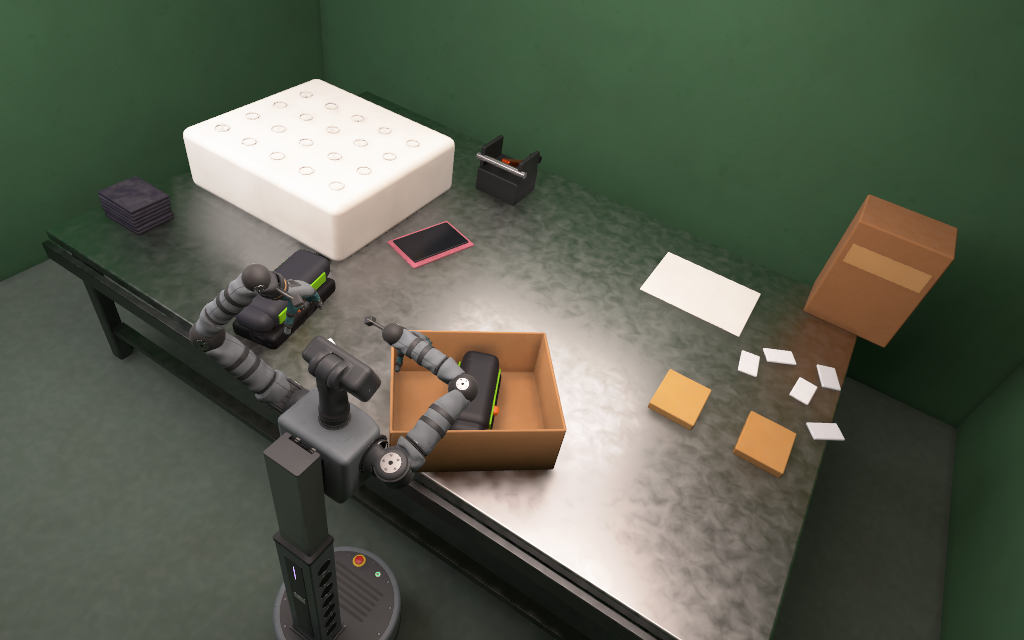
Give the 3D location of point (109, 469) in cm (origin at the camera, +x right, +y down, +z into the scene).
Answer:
(-174.2, 64.7, 275.7)

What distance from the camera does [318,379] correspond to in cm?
148.1

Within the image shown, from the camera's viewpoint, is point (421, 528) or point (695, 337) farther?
point (695, 337)

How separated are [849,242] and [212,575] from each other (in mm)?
2933

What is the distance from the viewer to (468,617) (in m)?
2.52

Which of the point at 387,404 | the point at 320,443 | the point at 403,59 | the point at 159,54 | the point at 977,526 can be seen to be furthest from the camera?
the point at 403,59

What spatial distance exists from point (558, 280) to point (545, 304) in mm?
186

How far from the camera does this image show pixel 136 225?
2.67 meters

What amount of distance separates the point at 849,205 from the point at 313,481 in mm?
3035

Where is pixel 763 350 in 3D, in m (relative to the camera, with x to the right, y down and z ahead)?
(1.081, 0.131, 2.738)

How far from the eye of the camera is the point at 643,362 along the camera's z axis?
2.59 metres

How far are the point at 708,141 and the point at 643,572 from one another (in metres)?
2.48

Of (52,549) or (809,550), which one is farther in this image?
(809,550)

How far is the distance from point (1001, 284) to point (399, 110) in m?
3.37

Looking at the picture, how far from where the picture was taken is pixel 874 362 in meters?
3.73

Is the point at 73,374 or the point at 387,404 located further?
the point at 73,374

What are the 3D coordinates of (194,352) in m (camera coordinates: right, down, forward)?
(-1.213, 0.124, 2.433)

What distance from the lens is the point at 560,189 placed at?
3.46 m

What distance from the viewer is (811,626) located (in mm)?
2699

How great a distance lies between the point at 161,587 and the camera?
2441mm

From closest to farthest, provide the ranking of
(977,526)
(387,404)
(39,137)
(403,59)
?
(387,404) → (977,526) → (39,137) → (403,59)

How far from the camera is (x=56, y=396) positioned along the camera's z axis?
2.98 meters

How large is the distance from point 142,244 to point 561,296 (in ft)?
5.86
